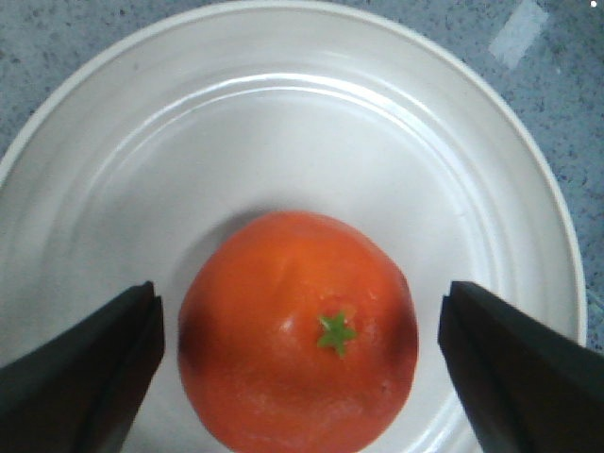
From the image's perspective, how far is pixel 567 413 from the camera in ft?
0.223

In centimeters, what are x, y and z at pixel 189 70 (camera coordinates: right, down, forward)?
(-3.9, -4.7, 16.1)

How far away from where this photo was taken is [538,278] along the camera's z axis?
17.5 cm

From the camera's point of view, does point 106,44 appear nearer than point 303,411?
No

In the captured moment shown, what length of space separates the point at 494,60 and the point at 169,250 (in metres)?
0.161

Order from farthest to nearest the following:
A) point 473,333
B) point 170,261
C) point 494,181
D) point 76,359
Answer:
point 494,181, point 170,261, point 473,333, point 76,359

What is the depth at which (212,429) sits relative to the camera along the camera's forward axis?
11.7 centimetres

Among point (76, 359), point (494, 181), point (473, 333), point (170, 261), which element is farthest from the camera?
point (494, 181)

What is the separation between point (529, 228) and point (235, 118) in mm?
119

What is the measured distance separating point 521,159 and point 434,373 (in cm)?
8.7

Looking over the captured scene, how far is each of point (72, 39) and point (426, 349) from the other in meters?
0.174

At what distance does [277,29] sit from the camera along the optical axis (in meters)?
0.162

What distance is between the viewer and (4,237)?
5.77 inches

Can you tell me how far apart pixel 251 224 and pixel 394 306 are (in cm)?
4.6

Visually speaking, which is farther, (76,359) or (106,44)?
(106,44)

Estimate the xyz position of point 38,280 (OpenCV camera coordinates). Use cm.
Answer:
(-8.6, 2.5, 15.2)

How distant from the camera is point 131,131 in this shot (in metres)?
0.162

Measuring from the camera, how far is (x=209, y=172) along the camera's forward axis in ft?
0.560

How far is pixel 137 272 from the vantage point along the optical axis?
15.9cm

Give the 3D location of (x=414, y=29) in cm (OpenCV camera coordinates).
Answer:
(4.8, -7.6, 20.1)

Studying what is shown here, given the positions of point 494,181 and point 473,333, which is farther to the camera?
point 494,181

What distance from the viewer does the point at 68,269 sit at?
155 mm

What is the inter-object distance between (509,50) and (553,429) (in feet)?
0.595
